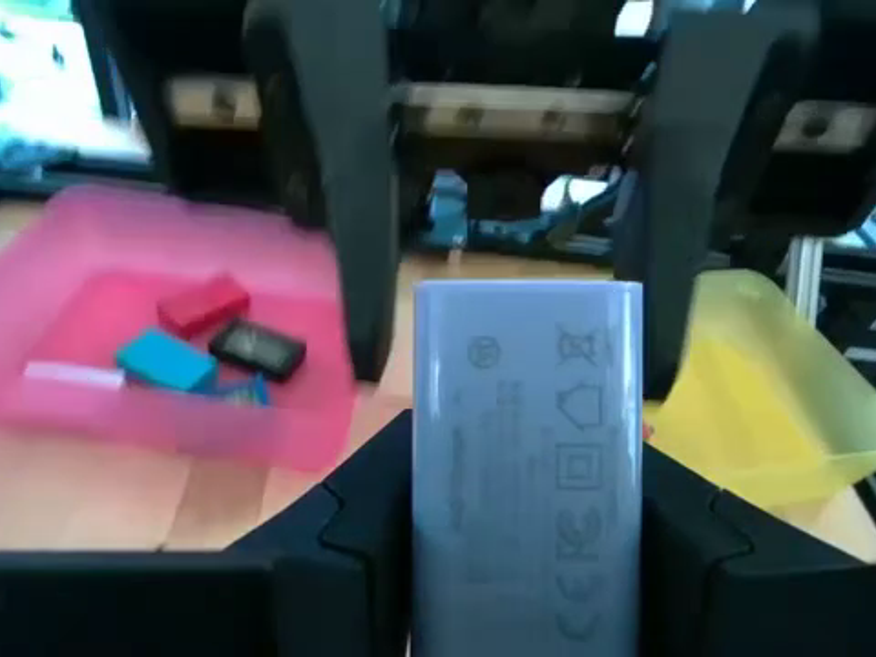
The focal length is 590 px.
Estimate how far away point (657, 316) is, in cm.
9.2
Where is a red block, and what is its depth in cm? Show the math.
Location: (212, 302)
Endpoints: (163, 324), (242, 290)
Size in the image = sqrt((242 - 163)**2 + (324 - 290)**2) = 86 px
True size ~ 6.3 cm
Distance = focal length * true size / size in the image = 590 * 6.3 / 86 = 43.2 cm
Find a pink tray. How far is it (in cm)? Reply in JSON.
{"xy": [59, 300], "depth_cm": 44.4}
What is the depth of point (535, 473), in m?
0.069
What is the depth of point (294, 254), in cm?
47.7
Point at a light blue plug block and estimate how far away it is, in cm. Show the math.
Location: (159, 358)
Endpoints: (128, 345), (210, 386)
Size in the image = sqrt((210 - 128)**2 + (386 - 345)**2) = 92 px
True size ~ 6.6 cm
Distance = focal length * true size / size in the image = 590 * 6.6 / 92 = 42.3 cm
